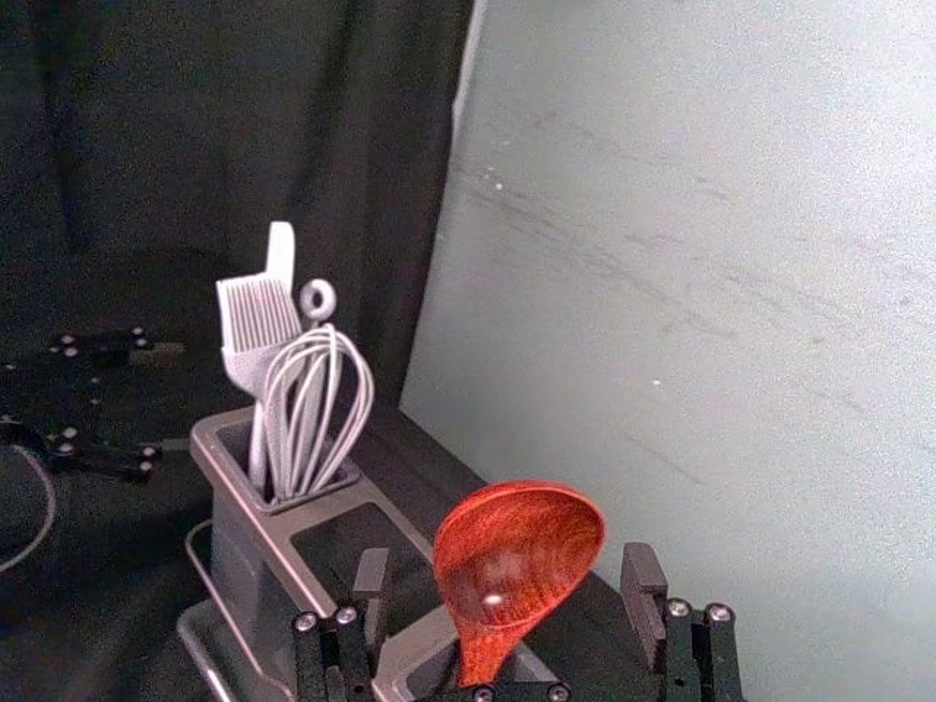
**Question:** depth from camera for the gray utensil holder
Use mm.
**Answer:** 241

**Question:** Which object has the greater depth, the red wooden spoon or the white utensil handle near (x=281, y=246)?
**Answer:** white utensil handle

